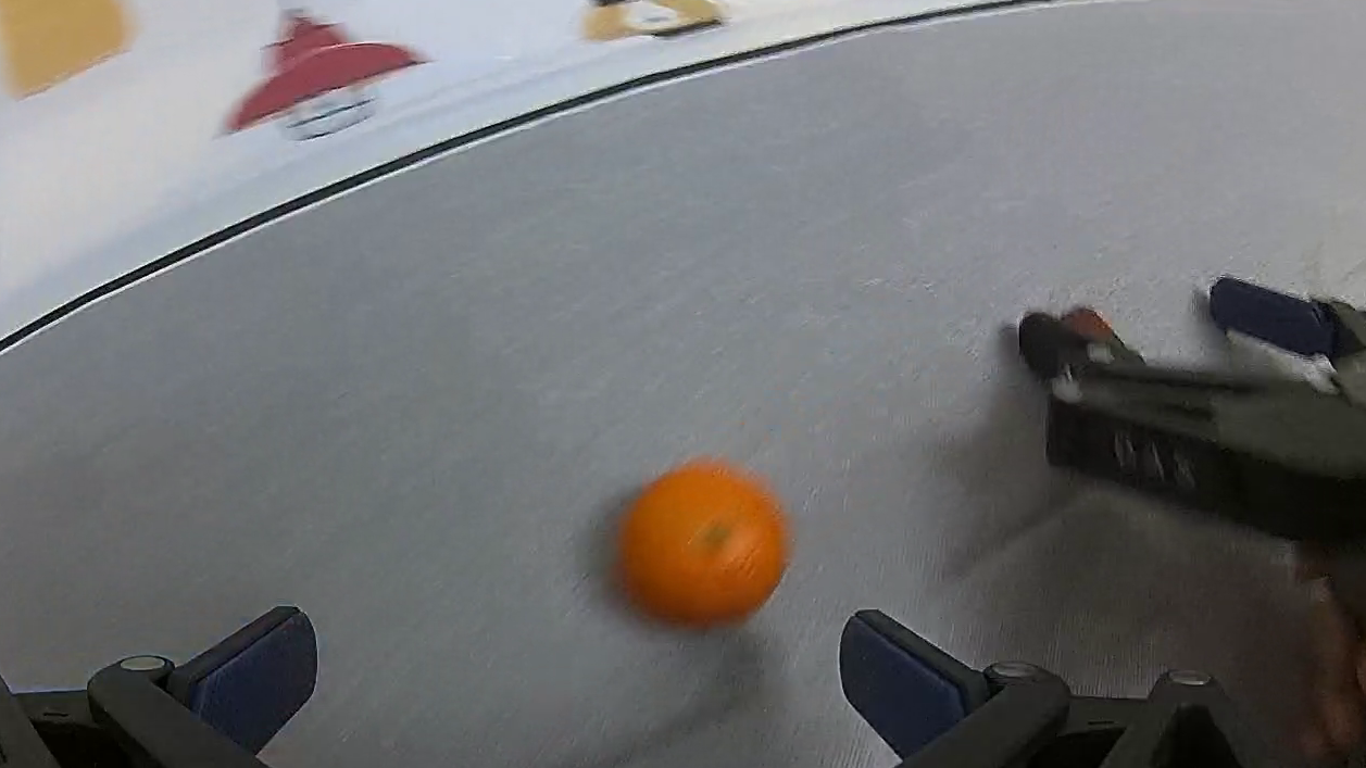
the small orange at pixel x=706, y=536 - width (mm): 38
